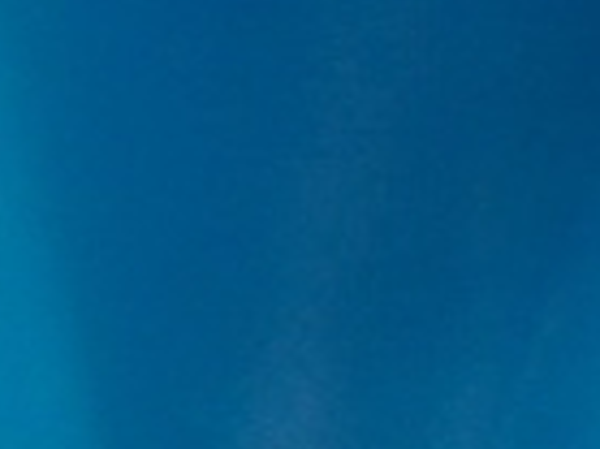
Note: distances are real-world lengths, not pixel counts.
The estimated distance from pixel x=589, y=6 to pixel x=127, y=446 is 36 mm.
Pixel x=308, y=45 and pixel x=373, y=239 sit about 11 mm from each other.
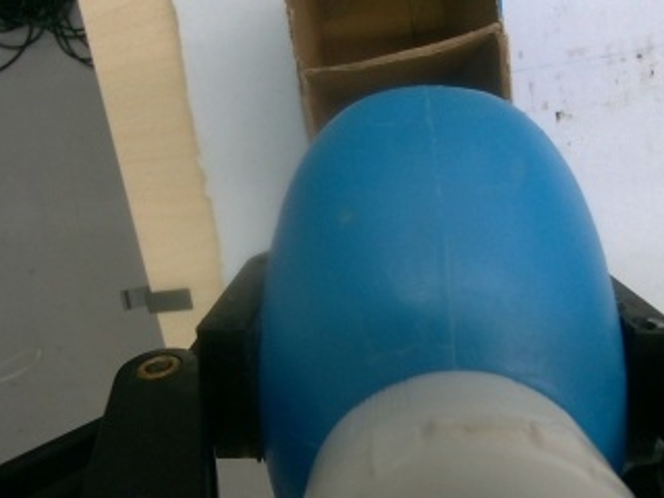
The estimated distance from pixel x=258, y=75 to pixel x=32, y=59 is 973 mm.
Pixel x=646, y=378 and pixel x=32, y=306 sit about 1381 mm from each other.
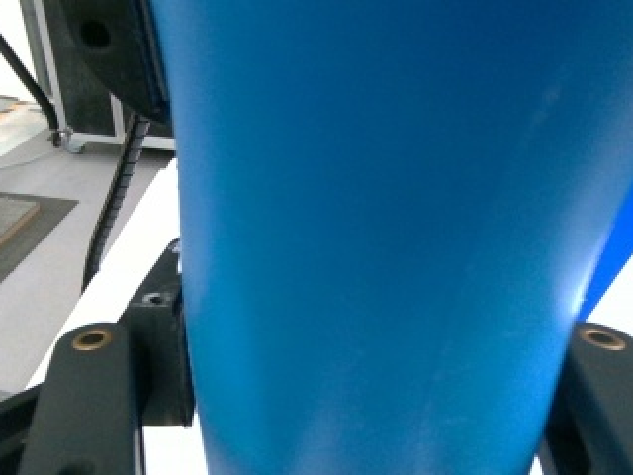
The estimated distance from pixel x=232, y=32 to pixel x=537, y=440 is 72 mm.
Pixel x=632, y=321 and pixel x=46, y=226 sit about 1638 mm from each other.
